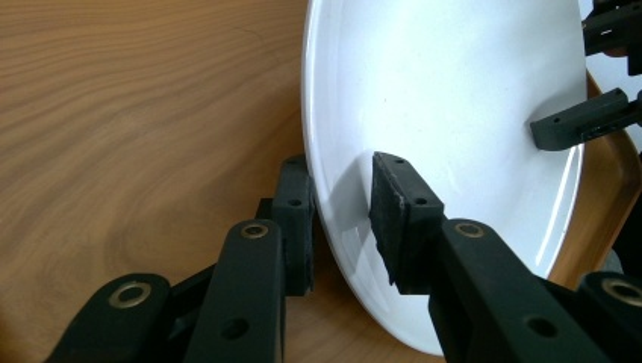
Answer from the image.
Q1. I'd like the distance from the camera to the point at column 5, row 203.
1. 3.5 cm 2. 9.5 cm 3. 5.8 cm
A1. 2. 9.5 cm

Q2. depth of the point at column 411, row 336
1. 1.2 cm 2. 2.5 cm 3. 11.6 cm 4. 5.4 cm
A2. 3. 11.6 cm

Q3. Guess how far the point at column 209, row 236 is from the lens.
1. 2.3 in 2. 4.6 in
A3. 2. 4.6 in

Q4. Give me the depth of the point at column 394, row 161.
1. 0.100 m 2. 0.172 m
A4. 1. 0.100 m

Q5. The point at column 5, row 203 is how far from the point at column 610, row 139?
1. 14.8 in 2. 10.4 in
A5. 1. 14.8 in

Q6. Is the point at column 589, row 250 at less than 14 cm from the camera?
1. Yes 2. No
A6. 2. No

